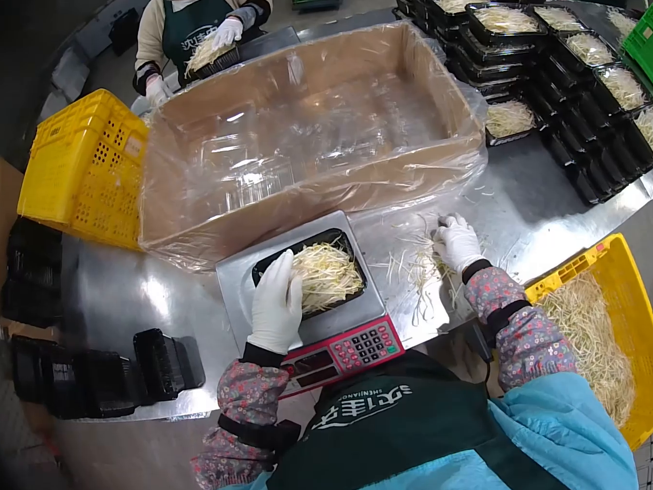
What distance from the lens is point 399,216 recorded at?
2.175 feet

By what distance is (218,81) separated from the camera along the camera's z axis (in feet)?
2.163

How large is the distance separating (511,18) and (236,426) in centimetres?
90.5

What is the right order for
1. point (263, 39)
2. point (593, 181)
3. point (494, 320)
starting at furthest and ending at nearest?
point (263, 39)
point (593, 181)
point (494, 320)

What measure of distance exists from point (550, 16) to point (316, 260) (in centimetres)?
79.7

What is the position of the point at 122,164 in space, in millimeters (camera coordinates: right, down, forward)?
(-553, -192, 629)

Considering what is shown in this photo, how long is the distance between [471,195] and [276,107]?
0.605 metres

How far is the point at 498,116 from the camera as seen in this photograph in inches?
23.79

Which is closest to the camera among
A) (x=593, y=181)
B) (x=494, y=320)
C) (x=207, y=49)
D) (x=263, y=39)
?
(x=494, y=320)

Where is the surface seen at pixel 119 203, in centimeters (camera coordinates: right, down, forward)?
(-54.5, -9.2, 62.8)

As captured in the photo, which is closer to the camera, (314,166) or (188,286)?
(314,166)

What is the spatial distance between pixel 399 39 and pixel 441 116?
0.253 metres

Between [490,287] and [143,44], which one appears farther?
[143,44]

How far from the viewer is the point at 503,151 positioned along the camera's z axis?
64.1 centimetres

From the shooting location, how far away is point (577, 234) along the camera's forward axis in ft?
1.793

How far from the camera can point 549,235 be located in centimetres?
56.8

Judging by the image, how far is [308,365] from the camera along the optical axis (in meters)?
0.553

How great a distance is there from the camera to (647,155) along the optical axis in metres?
0.294

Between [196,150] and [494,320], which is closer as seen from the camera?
[494,320]

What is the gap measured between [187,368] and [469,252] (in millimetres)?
725

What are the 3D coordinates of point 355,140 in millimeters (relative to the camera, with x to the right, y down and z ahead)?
(64, -249, 678)

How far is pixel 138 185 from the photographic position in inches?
27.10

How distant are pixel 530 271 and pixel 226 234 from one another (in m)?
0.665
